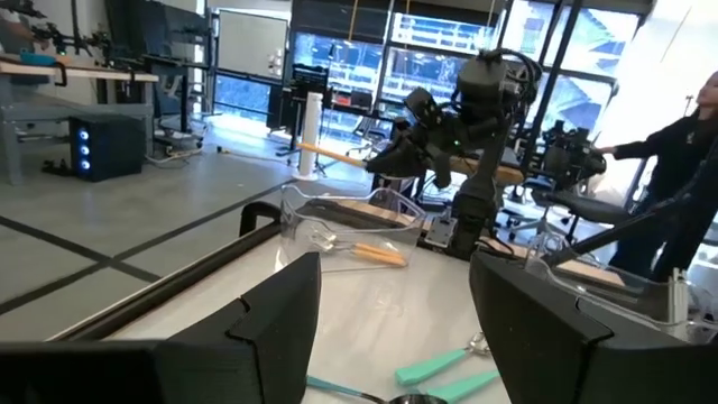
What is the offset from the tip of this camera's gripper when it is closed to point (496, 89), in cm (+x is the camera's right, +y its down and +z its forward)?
(16.5, -17.1, 36.4)

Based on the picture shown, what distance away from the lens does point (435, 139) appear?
51.3 cm

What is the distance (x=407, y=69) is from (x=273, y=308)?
15.539 ft

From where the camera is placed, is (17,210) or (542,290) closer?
(542,290)

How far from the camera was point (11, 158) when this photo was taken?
2.50 meters

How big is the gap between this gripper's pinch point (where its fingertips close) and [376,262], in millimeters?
579

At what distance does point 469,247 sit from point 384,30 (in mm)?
4333

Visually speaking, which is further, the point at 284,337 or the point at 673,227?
the point at 673,227

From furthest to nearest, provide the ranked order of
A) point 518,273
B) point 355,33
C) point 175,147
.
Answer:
point 355,33 > point 175,147 > point 518,273

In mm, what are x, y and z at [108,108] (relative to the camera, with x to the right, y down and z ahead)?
(-2160, -825, 3049)

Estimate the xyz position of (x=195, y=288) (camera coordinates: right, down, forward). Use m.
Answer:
(-0.237, 0.118, 0.513)

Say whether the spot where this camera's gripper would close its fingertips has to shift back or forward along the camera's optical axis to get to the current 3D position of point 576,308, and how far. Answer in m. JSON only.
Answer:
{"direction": "back", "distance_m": 0.040}

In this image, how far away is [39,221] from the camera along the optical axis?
2178mm

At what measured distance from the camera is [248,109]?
5.09 meters

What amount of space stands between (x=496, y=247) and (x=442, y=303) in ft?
0.89

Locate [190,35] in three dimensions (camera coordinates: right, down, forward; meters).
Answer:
(-1.789, -1.763, 3.731)

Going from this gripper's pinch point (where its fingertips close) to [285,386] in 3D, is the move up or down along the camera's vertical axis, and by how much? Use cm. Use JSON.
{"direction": "down", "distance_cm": 1.8}

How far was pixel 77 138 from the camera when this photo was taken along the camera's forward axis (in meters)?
2.75

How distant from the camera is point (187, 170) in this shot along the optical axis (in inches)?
137.62

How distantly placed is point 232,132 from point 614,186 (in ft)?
14.77

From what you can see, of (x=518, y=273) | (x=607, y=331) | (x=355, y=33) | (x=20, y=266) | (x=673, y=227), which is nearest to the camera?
(x=607, y=331)

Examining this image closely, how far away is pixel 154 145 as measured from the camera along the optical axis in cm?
370.2

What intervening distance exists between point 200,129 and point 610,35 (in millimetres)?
4943

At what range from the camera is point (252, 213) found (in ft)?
2.50

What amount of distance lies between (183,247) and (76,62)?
6.468ft

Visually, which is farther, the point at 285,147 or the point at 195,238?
the point at 285,147

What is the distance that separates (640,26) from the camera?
145.39 inches
